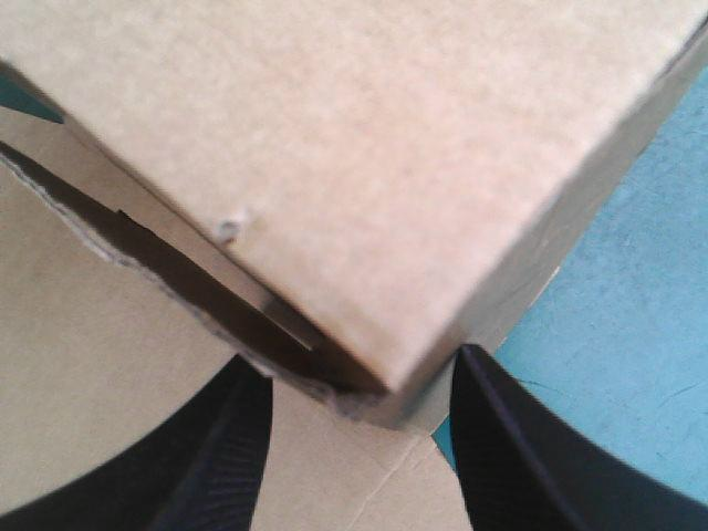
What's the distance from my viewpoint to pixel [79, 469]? The range from the camera to pixel [79, 469] is 27.3 cm.
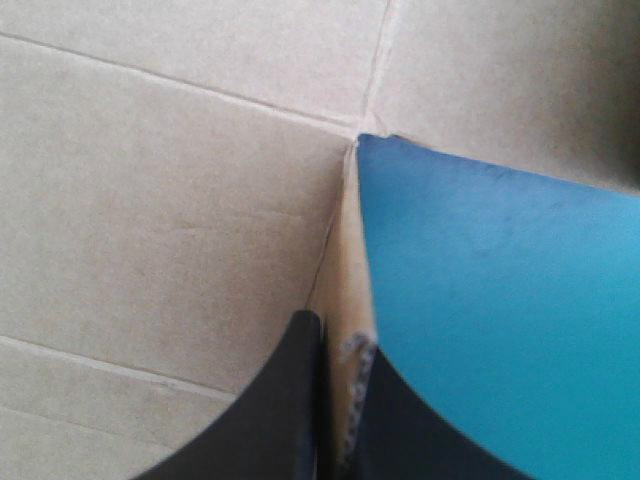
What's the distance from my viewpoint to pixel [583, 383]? The range from the camera to pixel [583, 383] is 19.8 cm.
